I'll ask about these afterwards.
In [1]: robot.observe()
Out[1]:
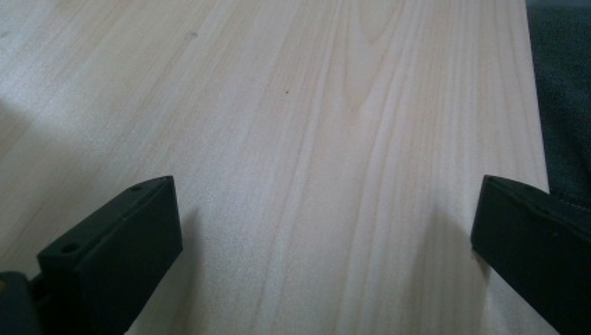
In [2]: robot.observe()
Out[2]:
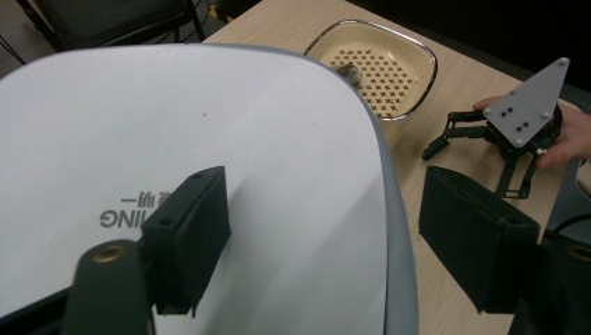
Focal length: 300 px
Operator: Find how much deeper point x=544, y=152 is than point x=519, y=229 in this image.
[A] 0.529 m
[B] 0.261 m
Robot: [B]
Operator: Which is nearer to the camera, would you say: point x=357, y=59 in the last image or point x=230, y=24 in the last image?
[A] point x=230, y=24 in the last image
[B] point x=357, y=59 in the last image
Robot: [B]
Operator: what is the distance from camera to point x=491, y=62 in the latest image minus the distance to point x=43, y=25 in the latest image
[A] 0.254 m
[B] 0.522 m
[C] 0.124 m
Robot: [B]
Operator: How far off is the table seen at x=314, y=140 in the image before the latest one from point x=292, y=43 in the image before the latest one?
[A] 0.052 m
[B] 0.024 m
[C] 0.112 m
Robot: [A]
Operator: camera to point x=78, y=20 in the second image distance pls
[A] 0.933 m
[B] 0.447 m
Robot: [A]
